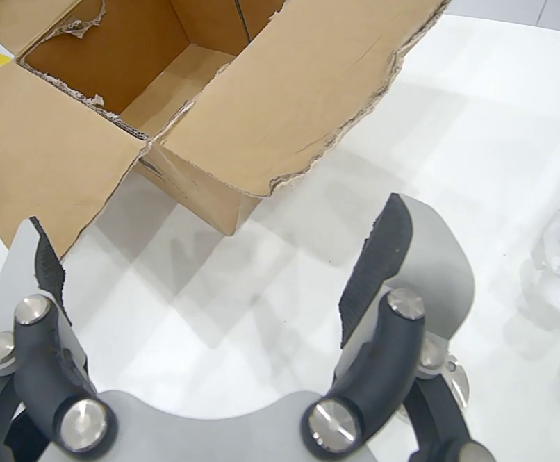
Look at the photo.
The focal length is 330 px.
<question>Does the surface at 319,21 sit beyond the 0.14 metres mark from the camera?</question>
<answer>Yes.</answer>
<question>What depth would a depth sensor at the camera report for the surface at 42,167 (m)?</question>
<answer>0.229 metres.</answer>
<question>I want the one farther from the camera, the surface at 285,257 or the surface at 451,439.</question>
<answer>The surface at 285,257.</answer>
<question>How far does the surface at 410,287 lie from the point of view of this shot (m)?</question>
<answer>0.088 metres.</answer>
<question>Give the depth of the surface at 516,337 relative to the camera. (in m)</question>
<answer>0.273 metres.</answer>
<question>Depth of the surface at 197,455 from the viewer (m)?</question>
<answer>0.058 metres.</answer>
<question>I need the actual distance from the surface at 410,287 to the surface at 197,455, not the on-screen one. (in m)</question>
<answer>0.058 metres.</answer>
